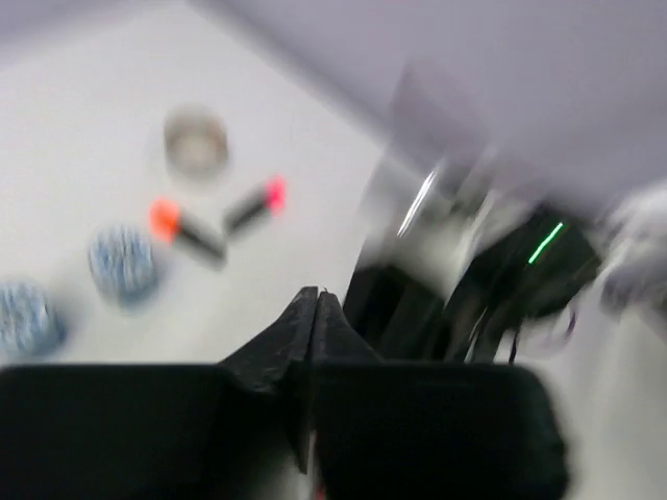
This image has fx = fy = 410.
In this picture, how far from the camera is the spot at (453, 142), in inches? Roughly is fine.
About 29in from the camera.
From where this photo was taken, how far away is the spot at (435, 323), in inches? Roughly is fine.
It's about 9in away.
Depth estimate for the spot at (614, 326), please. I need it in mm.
About 687mm from the camera.
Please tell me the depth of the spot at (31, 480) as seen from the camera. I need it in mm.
The camera is 29mm from the spot at (31, 480).
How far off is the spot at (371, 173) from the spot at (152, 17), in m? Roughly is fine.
Just about 0.45m.
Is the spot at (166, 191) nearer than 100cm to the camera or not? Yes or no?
yes
